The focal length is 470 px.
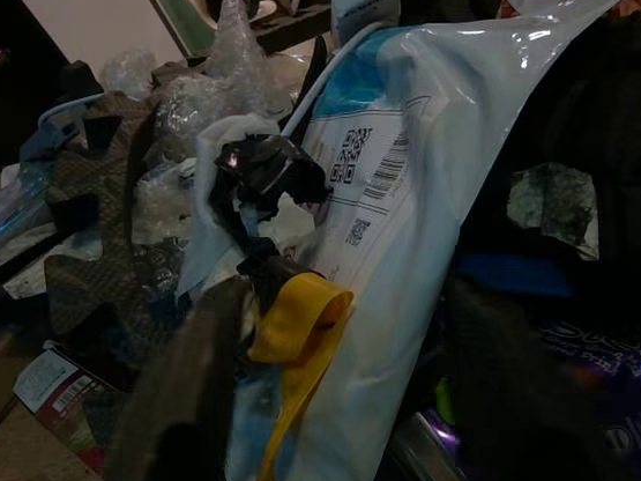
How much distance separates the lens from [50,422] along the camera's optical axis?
21.6 centimetres

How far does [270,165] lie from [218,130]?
0.047 meters

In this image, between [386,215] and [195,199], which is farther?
[195,199]

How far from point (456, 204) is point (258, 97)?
21.4 cm

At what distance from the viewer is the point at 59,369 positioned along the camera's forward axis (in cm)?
23.7

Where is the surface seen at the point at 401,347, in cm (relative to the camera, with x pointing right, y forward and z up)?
(1.8, 10.7, -2.4)

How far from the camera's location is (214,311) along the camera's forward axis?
88 millimetres

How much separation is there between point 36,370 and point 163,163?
132 mm

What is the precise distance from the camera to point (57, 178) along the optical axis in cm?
24.9

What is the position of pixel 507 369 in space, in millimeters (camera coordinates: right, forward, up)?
(29, 75, -20)

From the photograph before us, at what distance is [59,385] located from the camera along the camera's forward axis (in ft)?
0.749

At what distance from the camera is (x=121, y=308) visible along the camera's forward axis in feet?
0.668

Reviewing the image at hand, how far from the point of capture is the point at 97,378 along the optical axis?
0.224m

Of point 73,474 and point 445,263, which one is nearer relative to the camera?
point 445,263

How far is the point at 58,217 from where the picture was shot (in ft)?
0.801

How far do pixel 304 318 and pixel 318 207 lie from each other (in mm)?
84

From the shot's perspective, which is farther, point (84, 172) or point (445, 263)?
point (84, 172)
